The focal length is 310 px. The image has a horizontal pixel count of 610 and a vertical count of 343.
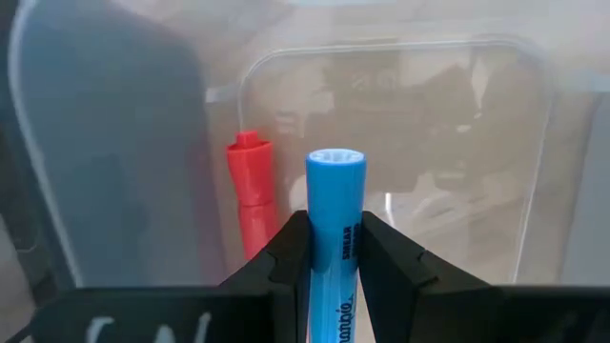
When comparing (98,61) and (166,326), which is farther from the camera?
(98,61)

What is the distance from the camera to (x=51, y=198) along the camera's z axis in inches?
6.18

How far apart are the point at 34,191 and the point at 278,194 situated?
0.13 metres

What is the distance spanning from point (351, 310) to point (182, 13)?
4.98 inches

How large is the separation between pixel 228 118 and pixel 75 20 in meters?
0.07

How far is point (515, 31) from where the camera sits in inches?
4.20

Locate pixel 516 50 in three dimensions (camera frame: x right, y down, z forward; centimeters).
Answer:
(7.4, -4.4, 10.9)

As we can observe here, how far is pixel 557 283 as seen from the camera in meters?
0.14

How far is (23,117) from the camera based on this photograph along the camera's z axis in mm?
144

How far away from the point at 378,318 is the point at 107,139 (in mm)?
138

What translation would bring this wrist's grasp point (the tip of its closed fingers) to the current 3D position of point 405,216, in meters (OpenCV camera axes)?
(0.033, -0.001, 0.025)

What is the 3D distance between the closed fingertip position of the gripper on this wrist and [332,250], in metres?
0.02

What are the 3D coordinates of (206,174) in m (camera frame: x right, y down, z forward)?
(-0.046, 0.000, 0.141)

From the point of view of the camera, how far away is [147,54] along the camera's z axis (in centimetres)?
12.7

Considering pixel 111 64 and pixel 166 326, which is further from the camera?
pixel 111 64

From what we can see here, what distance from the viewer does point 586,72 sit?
108 millimetres

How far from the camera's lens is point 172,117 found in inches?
5.29

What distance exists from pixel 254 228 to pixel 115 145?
79mm

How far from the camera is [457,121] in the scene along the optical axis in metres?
0.12

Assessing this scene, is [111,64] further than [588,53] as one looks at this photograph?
Yes

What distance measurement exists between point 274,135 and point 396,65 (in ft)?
0.18

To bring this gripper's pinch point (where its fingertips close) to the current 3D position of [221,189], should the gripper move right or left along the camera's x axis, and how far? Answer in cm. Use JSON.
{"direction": "left", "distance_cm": 5.0}

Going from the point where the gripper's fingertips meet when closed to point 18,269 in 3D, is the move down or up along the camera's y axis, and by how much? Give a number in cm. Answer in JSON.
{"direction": "down", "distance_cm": 3.6}

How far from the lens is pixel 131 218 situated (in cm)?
15.5

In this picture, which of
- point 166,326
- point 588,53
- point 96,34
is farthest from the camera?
point 96,34

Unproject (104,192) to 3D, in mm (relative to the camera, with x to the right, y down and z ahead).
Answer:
(-100, 9, 151)

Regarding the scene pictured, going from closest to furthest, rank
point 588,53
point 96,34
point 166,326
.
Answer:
1. point 166,326
2. point 588,53
3. point 96,34
